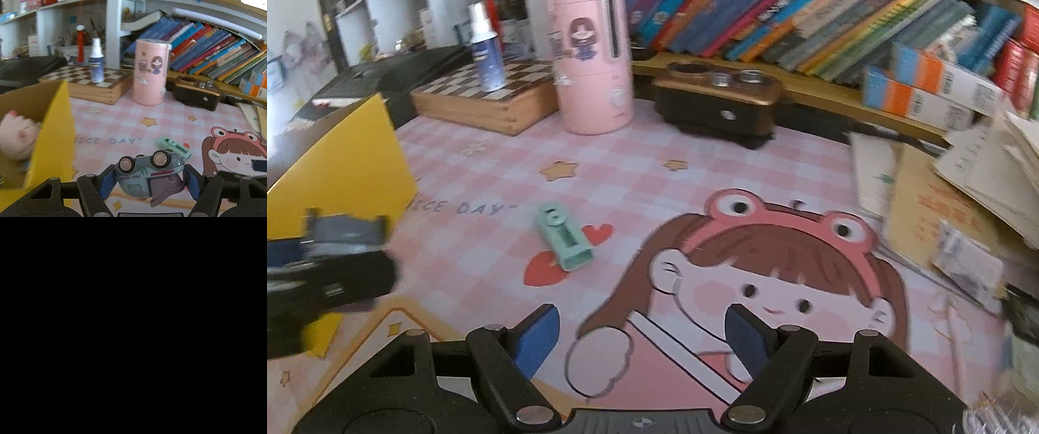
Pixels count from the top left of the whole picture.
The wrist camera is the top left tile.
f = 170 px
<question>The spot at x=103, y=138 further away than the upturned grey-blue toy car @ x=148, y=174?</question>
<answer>yes</answer>
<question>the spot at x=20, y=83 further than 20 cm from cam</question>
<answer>yes</answer>
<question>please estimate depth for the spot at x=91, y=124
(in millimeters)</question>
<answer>about 355 mm</answer>
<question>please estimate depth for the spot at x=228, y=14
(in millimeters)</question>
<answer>about 471 mm</answer>
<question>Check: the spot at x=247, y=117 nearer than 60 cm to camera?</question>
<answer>yes</answer>
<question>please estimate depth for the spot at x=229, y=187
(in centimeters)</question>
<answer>about 7.4 cm</answer>
